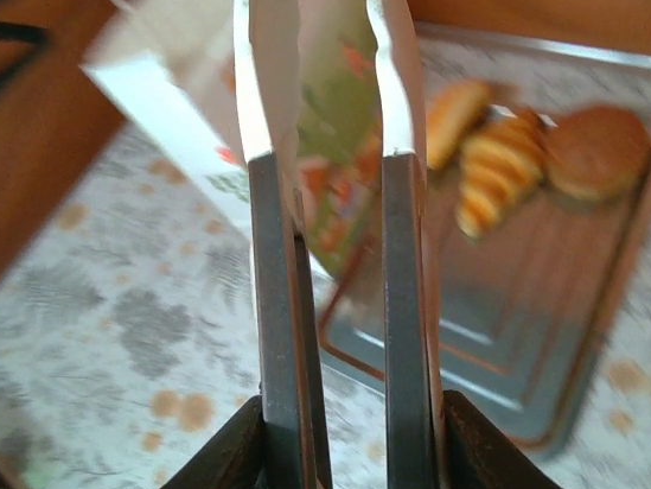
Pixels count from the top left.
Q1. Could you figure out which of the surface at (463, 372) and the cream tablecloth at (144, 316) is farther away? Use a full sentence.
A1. For the surface at (463, 372) versus the cream tablecloth at (144, 316), the deeper object is the cream tablecloth at (144, 316).

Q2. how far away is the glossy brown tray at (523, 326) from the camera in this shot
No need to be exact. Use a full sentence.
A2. The depth of the glossy brown tray at (523, 326) is 0.41 meters.

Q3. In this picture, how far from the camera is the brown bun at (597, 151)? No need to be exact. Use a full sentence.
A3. From the lens, the brown bun at (597, 151) is about 0.41 meters away.

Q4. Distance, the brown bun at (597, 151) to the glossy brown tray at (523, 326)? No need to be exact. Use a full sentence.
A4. The direct distance between the brown bun at (597, 151) and the glossy brown tray at (523, 326) works out to 0.17 meters.

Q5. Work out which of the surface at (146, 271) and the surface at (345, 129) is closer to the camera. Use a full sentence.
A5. Between the surface at (146, 271) and the surface at (345, 129), the one that comes first in depth is the surface at (345, 129).

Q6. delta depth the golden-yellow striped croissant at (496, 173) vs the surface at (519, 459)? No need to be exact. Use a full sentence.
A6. Behind the surface at (519, 459), at a greater camera distance, sits the golden-yellow striped croissant at (496, 173), by 0.38 meters.

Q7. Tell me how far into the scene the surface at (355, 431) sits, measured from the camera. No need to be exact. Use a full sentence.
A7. Relative to the camera, the surface at (355, 431) sits at a depth of 0.42 meters.

